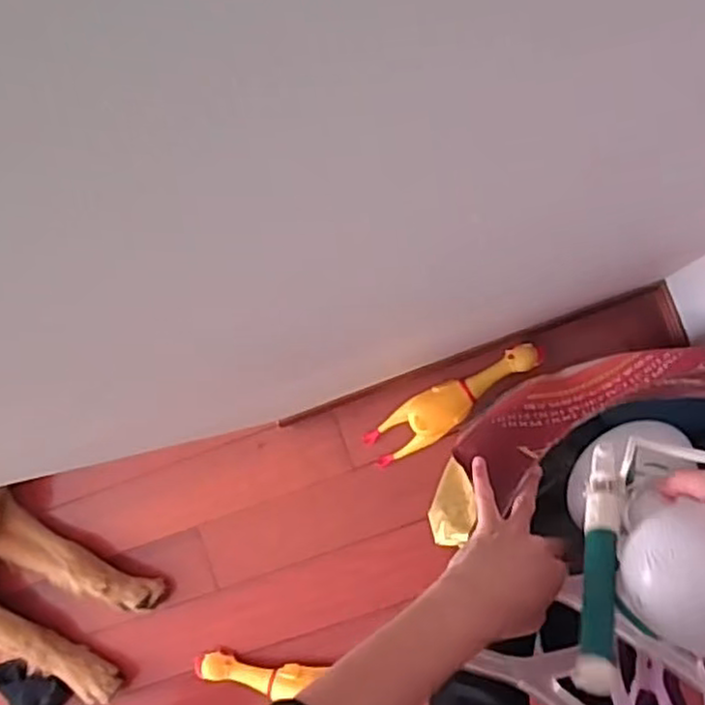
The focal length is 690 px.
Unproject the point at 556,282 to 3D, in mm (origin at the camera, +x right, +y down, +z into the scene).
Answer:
(237, -81, 786)

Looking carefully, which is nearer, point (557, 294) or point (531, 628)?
point (531, 628)

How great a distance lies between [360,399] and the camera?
122.5 centimetres

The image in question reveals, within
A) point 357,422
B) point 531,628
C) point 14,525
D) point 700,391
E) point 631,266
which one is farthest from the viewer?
point 14,525

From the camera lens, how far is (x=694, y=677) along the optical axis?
19.17 inches

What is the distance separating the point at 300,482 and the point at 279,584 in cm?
19.8

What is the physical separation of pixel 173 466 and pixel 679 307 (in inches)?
36.80

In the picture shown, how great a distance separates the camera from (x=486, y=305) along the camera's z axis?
2.621 ft

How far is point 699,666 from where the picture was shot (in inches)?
19.23

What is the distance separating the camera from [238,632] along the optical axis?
4.198 feet

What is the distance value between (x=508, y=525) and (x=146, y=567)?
0.97 metres

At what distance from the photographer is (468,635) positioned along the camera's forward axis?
440mm

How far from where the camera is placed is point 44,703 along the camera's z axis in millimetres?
1312

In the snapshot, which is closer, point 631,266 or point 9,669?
point 631,266

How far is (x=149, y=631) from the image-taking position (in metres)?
1.34

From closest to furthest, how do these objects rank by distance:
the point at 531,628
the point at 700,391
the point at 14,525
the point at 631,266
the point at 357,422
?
the point at 531,628 < the point at 700,391 < the point at 631,266 < the point at 357,422 < the point at 14,525

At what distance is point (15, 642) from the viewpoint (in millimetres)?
1321

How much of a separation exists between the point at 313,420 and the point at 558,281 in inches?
23.41

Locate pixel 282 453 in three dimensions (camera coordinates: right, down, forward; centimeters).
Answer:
(-12.4, 18.3, 128.7)

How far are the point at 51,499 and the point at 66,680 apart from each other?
326 mm

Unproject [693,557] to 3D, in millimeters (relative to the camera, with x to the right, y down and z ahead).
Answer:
(205, 123, 401)

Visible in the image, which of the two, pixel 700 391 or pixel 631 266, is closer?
pixel 700 391

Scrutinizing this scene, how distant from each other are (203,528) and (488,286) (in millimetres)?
783
